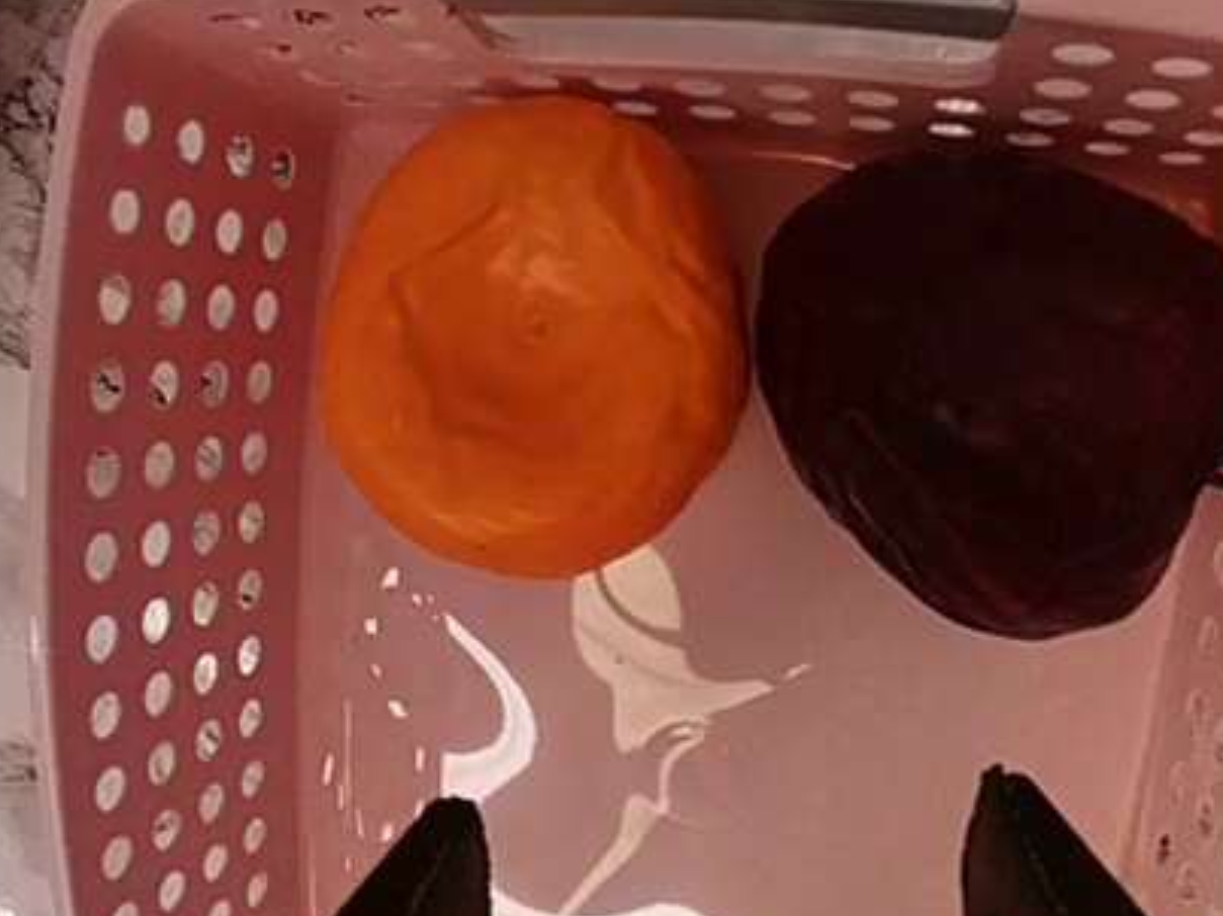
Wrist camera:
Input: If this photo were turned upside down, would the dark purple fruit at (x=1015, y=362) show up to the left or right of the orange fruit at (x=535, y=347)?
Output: left
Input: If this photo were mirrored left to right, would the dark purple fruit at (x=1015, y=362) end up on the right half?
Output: no
